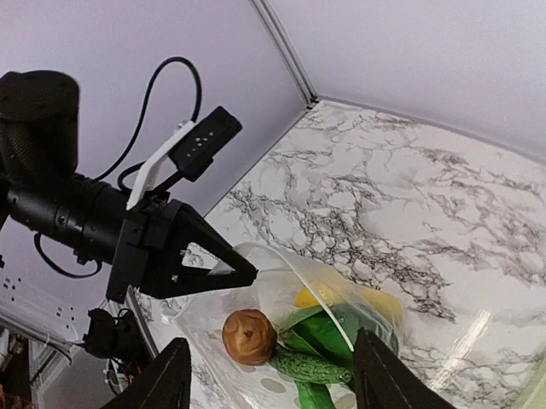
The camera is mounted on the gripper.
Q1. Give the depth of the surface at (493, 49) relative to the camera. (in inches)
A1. 12.4 inches

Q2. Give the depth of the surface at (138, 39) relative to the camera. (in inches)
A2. 20.4 inches

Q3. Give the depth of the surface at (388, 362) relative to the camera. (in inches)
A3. 2.8 inches

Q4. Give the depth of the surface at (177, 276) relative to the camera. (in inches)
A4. 8.1 inches

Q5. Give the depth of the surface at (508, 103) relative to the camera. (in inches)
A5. 14.1 inches

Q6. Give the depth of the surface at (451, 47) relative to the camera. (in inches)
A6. 14.8 inches

